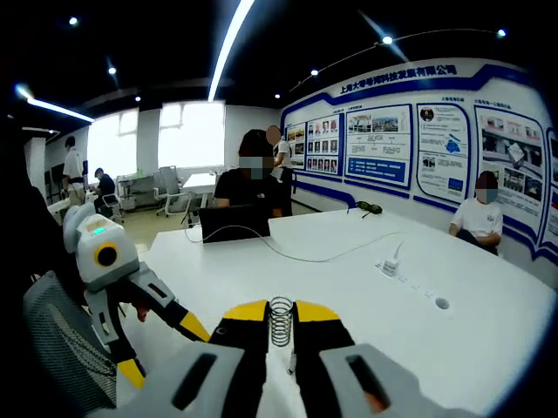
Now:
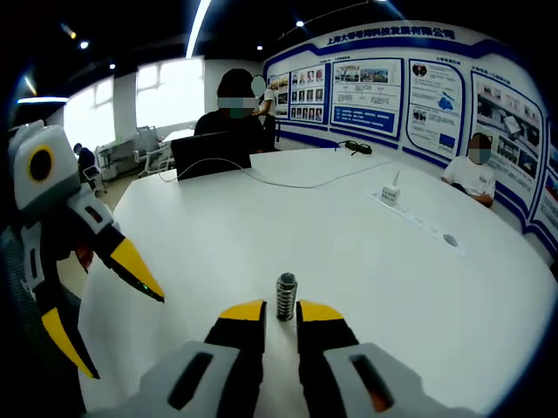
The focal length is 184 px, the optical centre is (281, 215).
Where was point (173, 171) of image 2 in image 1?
[199, 230]
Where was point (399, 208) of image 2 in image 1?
[399, 278]
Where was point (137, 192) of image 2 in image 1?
[164, 247]
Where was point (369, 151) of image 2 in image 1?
[379, 211]
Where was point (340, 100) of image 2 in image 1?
[354, 151]
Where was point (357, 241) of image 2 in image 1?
[355, 314]
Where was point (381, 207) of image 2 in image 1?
[383, 279]
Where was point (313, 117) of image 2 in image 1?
[328, 168]
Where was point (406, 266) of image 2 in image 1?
[394, 334]
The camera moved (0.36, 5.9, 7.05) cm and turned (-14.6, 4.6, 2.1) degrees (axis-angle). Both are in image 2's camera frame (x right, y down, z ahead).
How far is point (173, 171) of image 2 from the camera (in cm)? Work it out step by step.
Same point in image 1: (199, 230)
Lens distortion: too large to triangulate
Estimated depth ≈ 54.2 cm
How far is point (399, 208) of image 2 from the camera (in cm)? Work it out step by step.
Same point in image 1: (399, 278)
Lens distortion: too large to triangulate
Estimated depth ≈ 34.2 cm
